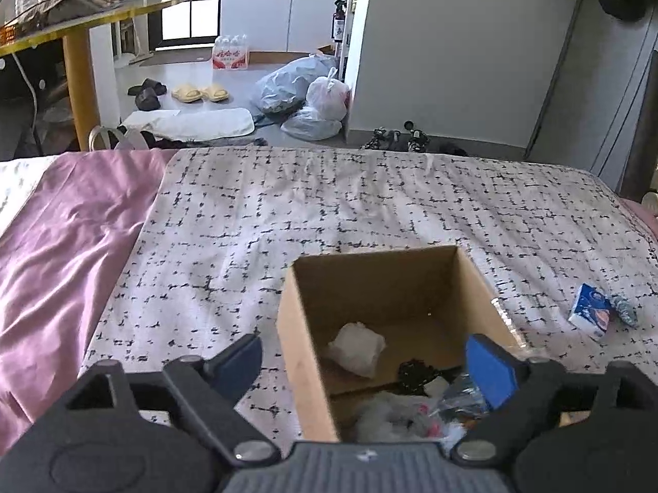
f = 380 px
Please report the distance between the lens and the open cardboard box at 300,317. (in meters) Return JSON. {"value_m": 0.252}
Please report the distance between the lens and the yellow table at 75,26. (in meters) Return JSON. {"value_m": 0.438}
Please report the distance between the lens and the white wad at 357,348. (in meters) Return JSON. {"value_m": 0.309}
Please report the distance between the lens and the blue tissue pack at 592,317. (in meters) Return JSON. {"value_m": 0.400}
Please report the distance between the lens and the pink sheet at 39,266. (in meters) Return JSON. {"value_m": 0.360}
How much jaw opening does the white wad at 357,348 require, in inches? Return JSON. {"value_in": 1.7}
